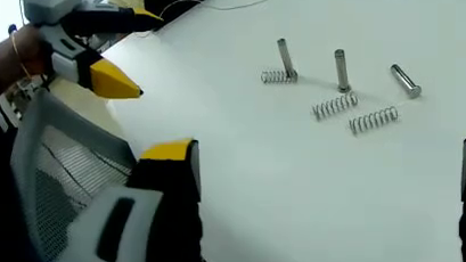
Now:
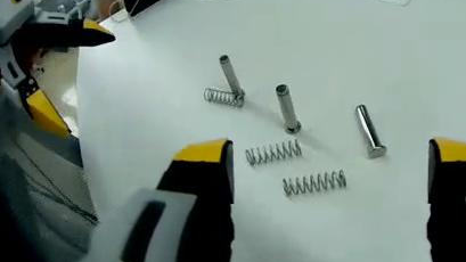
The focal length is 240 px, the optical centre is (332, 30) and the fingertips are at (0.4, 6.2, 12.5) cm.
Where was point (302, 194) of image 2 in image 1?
[364, 129]
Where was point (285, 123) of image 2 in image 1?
[338, 84]
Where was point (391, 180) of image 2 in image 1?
[430, 111]
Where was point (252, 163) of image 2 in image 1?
[317, 115]
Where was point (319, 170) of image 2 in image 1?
[375, 110]
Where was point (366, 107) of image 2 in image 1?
[399, 65]
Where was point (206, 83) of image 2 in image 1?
[261, 69]
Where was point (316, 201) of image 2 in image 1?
[375, 133]
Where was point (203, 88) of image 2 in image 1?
[259, 73]
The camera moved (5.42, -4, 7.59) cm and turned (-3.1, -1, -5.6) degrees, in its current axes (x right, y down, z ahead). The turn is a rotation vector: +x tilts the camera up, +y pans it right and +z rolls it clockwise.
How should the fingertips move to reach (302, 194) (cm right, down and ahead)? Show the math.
In image 1: (364, 129)
Lens distortion: too large to triangulate
Depth by eye ≈ 16.5 cm
Right of the camera ≈ -2.5 cm
Down from the camera ≈ 13.7 cm
Offset = (right, down, depth) − fingertips = (-2.5, 13.7, 16.5) − (0.4, 6.2, 12.5) = (-2.9, 7.5, 4.0) cm
Between the fingers? no
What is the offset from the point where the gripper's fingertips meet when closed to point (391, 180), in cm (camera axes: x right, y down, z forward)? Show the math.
In image 1: (430, 111)
Lens distortion: too large to triangulate
Depth by eye ≈ 17.2 cm
Right of the camera ≈ 5.0 cm
Down from the camera ≈ 12.9 cm
Offset = (right, down, depth) − fingertips = (5.0, 12.9, 17.2) − (0.4, 6.2, 12.5) = (4.6, 6.7, 4.7) cm
Between the fingers? no
